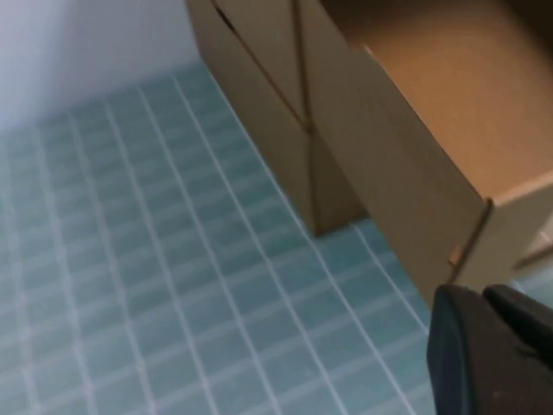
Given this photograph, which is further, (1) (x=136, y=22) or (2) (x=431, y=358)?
(1) (x=136, y=22)

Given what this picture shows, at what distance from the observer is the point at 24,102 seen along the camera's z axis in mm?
653

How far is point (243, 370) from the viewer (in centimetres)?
45.0

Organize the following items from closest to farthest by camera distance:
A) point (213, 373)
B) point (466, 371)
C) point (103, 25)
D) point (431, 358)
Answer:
point (466, 371), point (431, 358), point (213, 373), point (103, 25)

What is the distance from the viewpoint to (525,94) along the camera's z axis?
39.5 cm

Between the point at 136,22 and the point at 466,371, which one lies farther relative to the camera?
the point at 136,22

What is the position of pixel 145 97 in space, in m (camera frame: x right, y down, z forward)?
(-0.183, -0.159, 0.726)

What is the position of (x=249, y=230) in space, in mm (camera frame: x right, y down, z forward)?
(-31, 19, 551)

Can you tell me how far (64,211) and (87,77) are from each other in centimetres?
17.3

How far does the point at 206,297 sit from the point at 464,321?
1.395ft

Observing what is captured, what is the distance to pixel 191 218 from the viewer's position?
1.889 ft

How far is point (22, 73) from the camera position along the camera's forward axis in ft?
2.05

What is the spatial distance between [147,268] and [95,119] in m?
0.27

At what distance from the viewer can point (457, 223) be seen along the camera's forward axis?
25.7cm

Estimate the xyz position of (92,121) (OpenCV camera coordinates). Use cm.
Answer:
(-25.0, -12.2, 71.0)

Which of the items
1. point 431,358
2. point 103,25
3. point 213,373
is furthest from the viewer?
point 103,25

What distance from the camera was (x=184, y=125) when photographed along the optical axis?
0.68 m

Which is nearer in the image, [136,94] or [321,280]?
[321,280]

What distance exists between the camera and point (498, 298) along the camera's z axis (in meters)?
0.11

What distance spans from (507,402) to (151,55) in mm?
665

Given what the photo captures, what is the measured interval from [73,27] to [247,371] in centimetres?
43.7

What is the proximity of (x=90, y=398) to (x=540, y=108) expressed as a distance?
0.43 metres

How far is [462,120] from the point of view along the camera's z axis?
39.4cm
